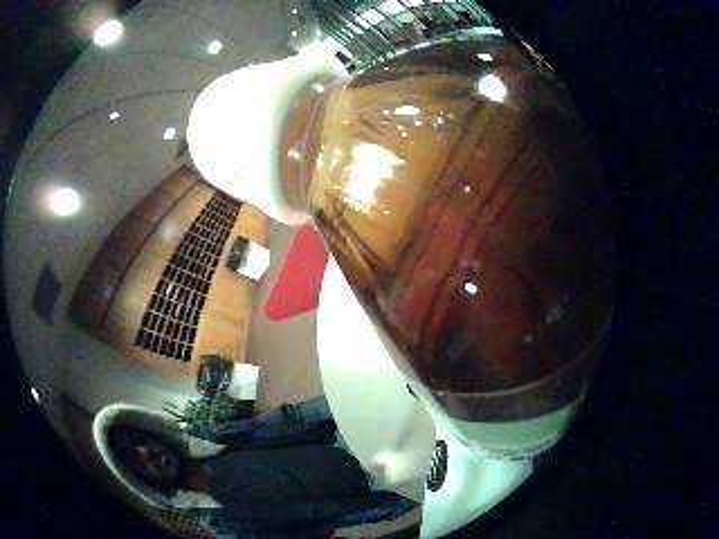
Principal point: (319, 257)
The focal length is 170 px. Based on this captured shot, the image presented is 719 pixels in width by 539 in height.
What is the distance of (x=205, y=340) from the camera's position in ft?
6.854

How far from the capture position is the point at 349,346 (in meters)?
0.368

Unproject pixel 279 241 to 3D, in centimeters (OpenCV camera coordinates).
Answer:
(-73.7, -30.9, 321.3)

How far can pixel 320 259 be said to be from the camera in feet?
2.913

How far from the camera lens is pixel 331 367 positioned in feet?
1.240

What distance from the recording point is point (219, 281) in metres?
2.739

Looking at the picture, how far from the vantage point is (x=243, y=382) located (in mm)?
1761

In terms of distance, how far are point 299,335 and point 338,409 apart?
149.8cm

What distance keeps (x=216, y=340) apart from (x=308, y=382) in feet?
5.574

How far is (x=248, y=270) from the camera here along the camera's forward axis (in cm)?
313.4

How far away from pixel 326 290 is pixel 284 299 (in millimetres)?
378

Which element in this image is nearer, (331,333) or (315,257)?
(331,333)

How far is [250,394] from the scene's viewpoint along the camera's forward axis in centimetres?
173.2

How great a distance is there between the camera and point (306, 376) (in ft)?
4.604

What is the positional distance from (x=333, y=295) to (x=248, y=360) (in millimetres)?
2579

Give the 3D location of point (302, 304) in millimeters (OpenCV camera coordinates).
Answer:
(-85, 234, 856)

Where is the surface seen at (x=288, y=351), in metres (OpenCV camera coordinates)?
(-0.328, 1.017, 1.725)

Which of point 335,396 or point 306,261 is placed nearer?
point 335,396

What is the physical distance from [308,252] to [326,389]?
61.5 cm

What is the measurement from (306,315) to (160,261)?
2340 millimetres

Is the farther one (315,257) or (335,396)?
(315,257)
